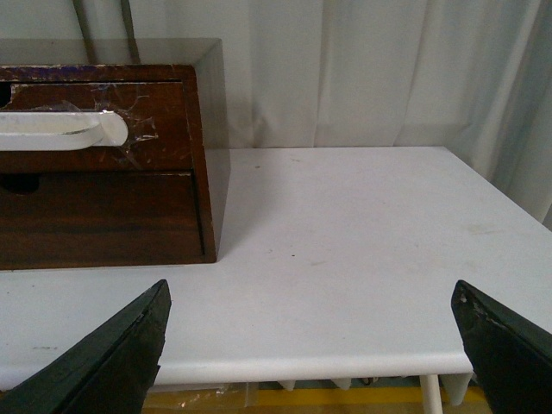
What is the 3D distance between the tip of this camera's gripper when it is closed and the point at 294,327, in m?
0.242

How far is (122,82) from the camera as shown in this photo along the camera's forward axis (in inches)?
11.19

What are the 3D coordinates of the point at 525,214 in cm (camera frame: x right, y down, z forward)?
(36.2, 0.5, 49.4)

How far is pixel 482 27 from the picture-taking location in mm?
581

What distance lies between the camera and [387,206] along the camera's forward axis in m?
0.516

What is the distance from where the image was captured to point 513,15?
572mm

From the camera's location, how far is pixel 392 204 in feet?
1.708

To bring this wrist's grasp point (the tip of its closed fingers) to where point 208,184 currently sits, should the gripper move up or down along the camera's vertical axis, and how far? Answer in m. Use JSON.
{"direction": "up", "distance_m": 0.049}

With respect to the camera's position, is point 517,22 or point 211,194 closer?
point 211,194

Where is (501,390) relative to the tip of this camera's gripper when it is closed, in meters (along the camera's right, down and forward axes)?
(0.046, 0.020, -0.020)

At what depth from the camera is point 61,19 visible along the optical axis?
53.4 cm

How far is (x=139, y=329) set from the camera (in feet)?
0.270

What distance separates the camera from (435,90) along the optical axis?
25.22 inches

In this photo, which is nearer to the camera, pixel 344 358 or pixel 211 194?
pixel 344 358

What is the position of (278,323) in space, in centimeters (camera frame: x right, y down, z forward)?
(0.2, 10.8, 33.0)

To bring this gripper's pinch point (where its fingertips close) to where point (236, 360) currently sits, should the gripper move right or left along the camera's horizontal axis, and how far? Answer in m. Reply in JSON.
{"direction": "left", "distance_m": 0.042}

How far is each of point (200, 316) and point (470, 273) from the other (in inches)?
11.88

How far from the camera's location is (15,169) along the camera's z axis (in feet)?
1.034

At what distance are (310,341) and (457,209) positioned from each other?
33.3 cm

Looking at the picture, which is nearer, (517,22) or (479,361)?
(479,361)

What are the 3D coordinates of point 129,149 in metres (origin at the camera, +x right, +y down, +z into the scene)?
(-0.134, -0.056, 0.312)

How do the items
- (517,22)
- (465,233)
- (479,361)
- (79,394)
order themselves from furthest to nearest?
(517,22)
(465,233)
(479,361)
(79,394)

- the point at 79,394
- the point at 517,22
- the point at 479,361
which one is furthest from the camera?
the point at 517,22

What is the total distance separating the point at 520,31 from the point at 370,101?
0.865 feet

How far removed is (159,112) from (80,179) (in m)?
0.106

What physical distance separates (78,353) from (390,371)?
28.7cm

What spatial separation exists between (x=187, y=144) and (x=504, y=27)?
599 mm
